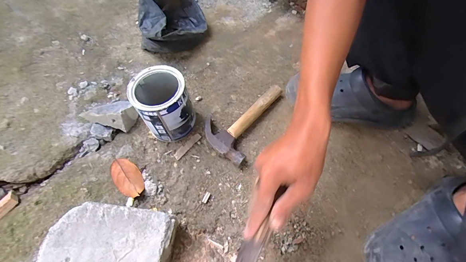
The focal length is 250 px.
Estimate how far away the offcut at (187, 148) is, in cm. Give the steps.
Endpoints: (198, 134), (175, 158)
Actual span ≈ 7.6 cm
Apparent span = √((198 − 175)² + (158 − 134)²) = 33 px
Depth = focal length × actual span ÷ apparent span = 250 × 7.6 ÷ 33 = 57.6 cm
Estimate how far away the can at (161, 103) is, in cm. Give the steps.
Endpoints: (143, 69), (188, 134)
Actual span ≈ 16.9 cm
Apparent span = √((188 − 143)² + (134 − 69)²) = 79 px
Depth = focal length × actual span ÷ apparent span = 250 × 16.9 ÷ 79 = 53.5 cm
